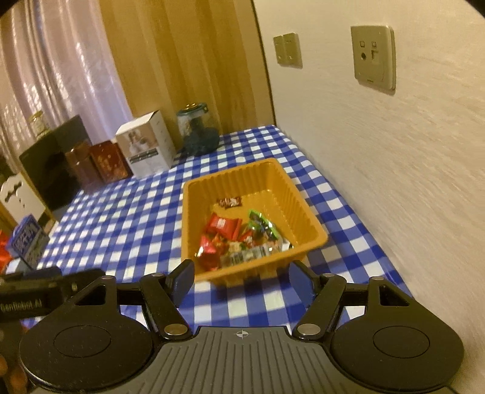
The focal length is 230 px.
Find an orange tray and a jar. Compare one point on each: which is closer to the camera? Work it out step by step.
Orange tray: pixel (263, 185), depth ≈ 51.8 cm
Jar: pixel (199, 134), depth ≈ 69.2 cm
Comparison: 51.8 < 69.2
Answer: orange tray
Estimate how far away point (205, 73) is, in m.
0.671
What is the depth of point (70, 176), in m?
0.860
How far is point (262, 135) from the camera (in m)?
0.768
